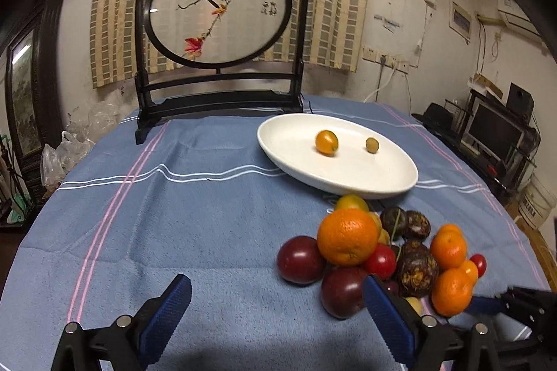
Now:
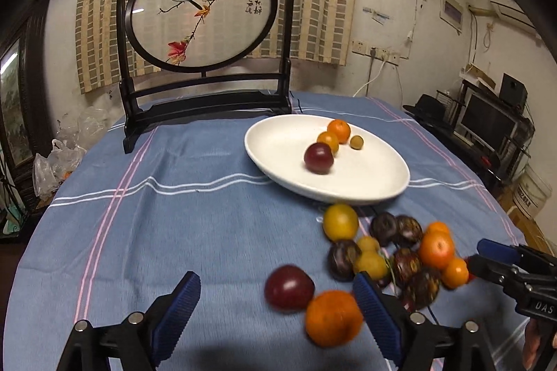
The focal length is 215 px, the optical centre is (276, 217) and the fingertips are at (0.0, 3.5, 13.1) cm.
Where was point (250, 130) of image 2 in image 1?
[263, 125]
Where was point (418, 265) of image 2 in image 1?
[427, 257]
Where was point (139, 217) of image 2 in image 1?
[148, 201]
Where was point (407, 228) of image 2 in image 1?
[416, 223]
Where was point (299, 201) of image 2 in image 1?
[310, 193]
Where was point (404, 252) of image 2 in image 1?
[414, 244]
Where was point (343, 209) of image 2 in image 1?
[353, 199]
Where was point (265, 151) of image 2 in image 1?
[278, 144]
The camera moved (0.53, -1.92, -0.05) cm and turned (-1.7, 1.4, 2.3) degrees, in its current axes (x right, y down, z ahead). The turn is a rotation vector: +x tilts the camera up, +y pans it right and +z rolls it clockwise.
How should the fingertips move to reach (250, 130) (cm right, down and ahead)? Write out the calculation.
Same point in image 1: (263, 125)
Lens distortion: too large to triangulate
Depth by eye ≈ 31.1 cm
Right of the camera ≈ -3.9 cm
Down from the camera ≈ -13.4 cm
From the fingertips = (right, down, depth) - fingertips = (-3.9, -13.4, 31.1) - (0.0, 3.5, 13.1) = (-3.9, -16.9, 18.0) cm
Would the fingertips close on that exact spot? no
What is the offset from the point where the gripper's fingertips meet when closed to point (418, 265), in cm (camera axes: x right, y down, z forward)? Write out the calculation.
Same point in image 1: (427, 257)
Lens distortion: too large to triangulate
Depth by eye ≈ 17.4 cm
Right of the camera ≈ 13.9 cm
Down from the camera ≈ 4.7 cm
From the fingertips = (right, down, depth) - fingertips = (13.9, 4.7, 17.4) - (0.0, 3.5, 13.1) = (13.9, 1.2, 4.3) cm
Would the fingertips close on that exact spot? no
